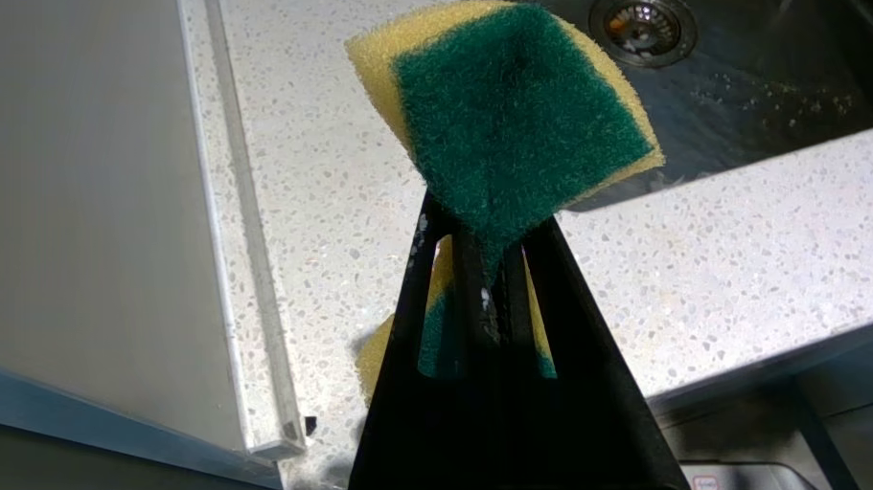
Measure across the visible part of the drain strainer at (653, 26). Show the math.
True span ≈ 12.0 cm
Opposite edges: (589, 26), (696, 26)
Span in the image = 696 - 589 = 107 px
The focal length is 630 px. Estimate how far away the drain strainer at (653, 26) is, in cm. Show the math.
Depth = focal length * true span / span in the image = 630 * 12.0 / 107 = 70.7 cm
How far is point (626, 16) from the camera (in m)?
0.699
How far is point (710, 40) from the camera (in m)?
0.686
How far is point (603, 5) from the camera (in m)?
0.706
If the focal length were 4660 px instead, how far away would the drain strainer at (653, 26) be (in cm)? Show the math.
Depth = focal length * true span / span in the image = 4660 * 12.0 / 107 = 522.6 cm
